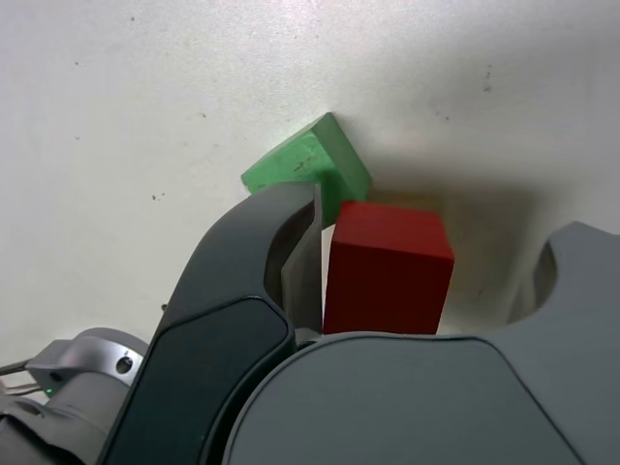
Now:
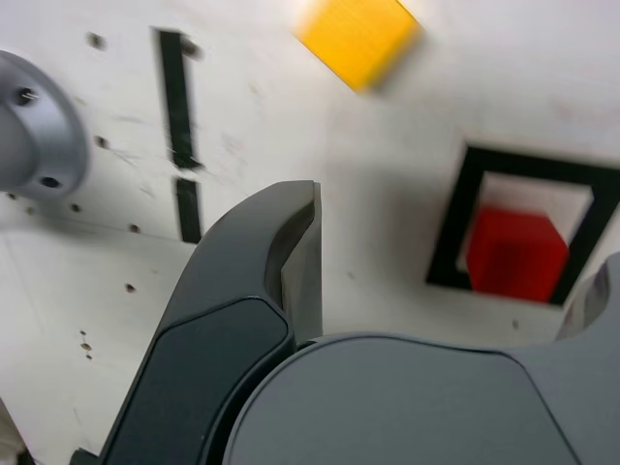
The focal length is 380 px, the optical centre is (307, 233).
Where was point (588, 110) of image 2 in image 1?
out of view
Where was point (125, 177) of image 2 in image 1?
hidden
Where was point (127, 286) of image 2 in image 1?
out of view
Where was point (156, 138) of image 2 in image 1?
hidden
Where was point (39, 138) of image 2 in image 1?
hidden
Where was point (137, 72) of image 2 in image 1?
hidden
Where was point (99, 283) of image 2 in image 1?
out of view
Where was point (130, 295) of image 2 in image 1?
out of view
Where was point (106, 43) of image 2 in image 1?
hidden
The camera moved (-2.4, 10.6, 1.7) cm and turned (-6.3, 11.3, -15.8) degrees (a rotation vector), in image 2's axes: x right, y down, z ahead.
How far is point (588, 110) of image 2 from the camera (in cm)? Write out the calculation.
Match in image 1: out of view, so can't triangulate
Depth by eye ~ 19.7 cm
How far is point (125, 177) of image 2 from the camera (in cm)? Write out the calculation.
Match in image 1: hidden, so can't triangulate
Depth by eye ~ 27.7 cm
